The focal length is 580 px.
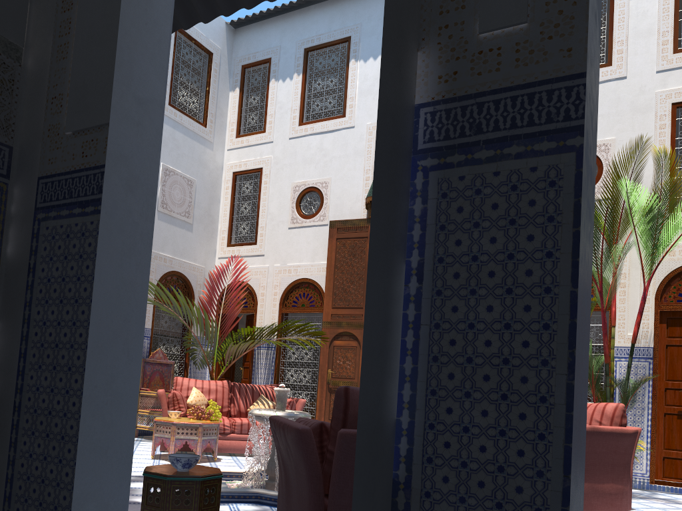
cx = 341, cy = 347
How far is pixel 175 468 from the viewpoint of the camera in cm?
220

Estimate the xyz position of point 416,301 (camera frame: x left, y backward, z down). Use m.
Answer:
(-0.13, -1.03, -0.08)

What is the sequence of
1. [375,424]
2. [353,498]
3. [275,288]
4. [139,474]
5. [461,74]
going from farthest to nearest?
1. [275,288]
2. [139,474]
3. [461,74]
4. [375,424]
5. [353,498]

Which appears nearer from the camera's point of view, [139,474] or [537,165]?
[537,165]

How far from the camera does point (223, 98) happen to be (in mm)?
7478

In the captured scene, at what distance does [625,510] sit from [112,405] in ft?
11.1

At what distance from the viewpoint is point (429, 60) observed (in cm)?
107

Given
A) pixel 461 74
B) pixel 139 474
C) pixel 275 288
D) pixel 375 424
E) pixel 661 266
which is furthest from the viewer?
pixel 275 288

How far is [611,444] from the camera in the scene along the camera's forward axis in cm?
359

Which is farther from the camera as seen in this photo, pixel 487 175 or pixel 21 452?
pixel 21 452

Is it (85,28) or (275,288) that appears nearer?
(85,28)

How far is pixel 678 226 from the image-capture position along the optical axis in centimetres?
422

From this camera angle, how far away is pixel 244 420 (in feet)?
17.6

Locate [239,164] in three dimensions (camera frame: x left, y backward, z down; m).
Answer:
(1.28, -7.38, -2.32)

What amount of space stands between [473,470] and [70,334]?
3.53ft

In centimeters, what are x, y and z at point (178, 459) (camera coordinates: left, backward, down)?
(59, -211, 41)

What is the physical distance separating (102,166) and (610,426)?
3.23 meters

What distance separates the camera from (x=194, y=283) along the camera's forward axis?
23.3ft

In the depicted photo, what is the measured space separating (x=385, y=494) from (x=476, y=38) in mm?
812

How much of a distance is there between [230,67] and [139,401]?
4488 mm

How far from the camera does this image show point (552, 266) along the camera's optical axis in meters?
0.93

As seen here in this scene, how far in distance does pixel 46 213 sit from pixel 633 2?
227 inches

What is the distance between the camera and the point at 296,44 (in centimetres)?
712
